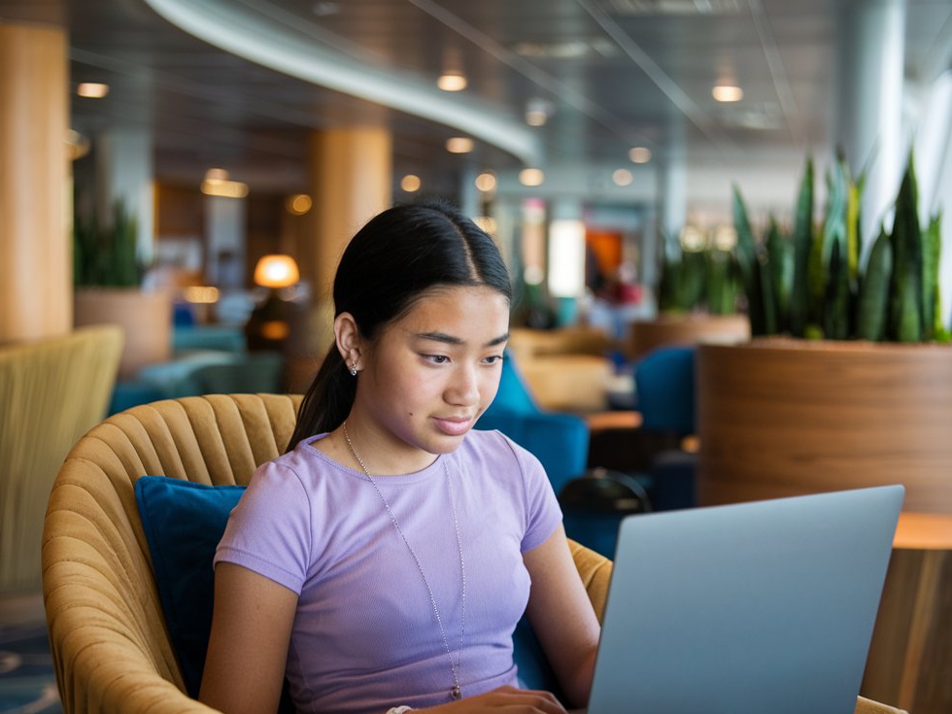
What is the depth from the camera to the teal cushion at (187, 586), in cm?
162.9
